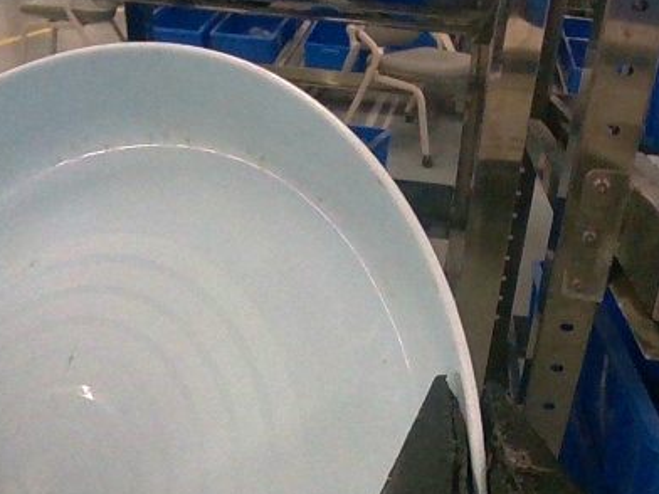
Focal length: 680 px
more distant: the spot at pixel (130, 224) or the spot at pixel (395, 194):
The spot at pixel (130, 224)
the spot at pixel (269, 103) camera distance:
5 inches
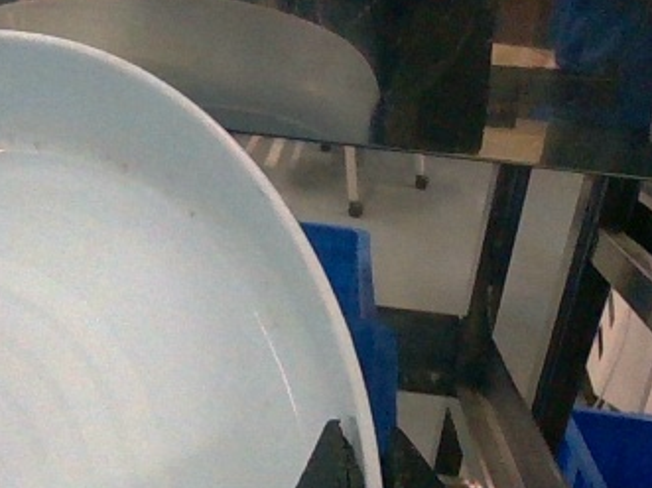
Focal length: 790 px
more distant: the spot at pixel (217, 148) or the spot at pixel (8, 300):
The spot at pixel (8, 300)
the spot at pixel (276, 465) camera distance:
4 inches
